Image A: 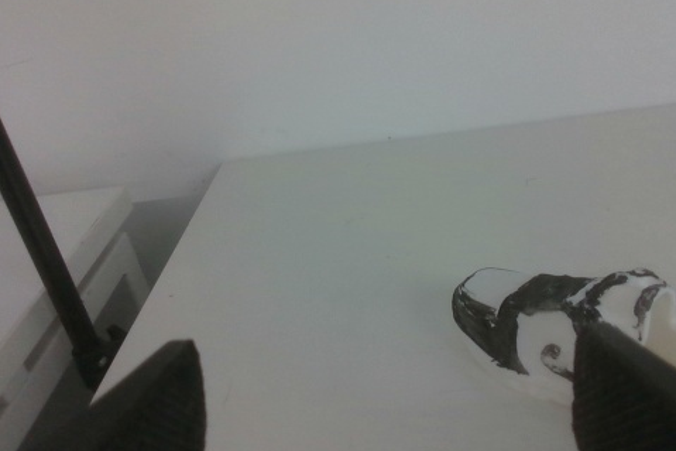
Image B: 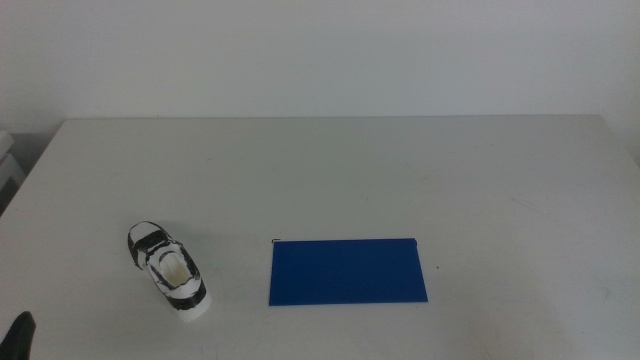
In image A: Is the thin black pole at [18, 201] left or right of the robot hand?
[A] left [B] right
[A]

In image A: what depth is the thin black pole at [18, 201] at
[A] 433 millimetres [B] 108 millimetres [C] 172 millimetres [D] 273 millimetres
[A]

